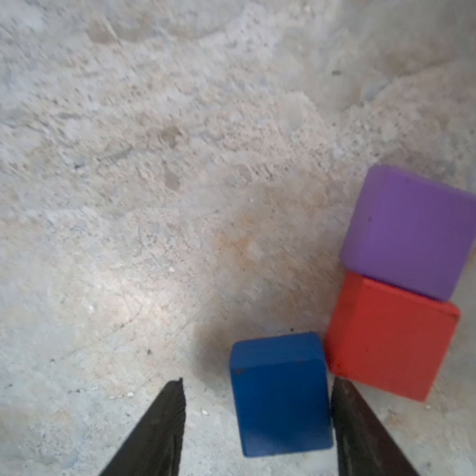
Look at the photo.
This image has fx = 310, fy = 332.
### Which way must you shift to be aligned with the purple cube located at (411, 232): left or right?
right

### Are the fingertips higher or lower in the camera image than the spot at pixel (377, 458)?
higher

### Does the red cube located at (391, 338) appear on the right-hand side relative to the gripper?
yes

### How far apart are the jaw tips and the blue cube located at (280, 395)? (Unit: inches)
about 0.3 inches

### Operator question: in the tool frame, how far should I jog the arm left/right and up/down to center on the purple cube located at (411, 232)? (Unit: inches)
1.7 inches to the right, 1.8 inches up

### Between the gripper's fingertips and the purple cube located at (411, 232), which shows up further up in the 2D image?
the purple cube located at (411, 232)

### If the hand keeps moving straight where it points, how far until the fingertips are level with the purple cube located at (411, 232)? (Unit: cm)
about 1.3 centimetres

